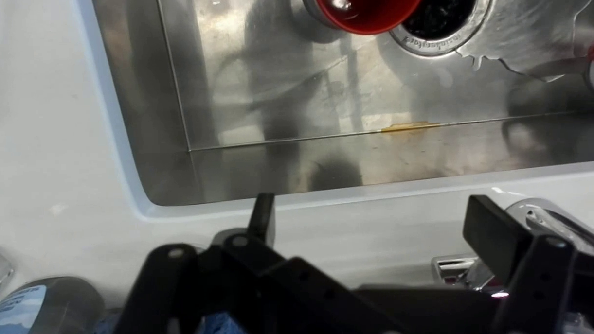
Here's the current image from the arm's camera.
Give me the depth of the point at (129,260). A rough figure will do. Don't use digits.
twenty-six centimetres
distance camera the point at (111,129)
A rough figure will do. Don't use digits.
twenty-two centimetres
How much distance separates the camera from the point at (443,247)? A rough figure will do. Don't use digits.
twenty-seven centimetres
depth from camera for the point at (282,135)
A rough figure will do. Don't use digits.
forty-one centimetres
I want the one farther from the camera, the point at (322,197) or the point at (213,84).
the point at (213,84)
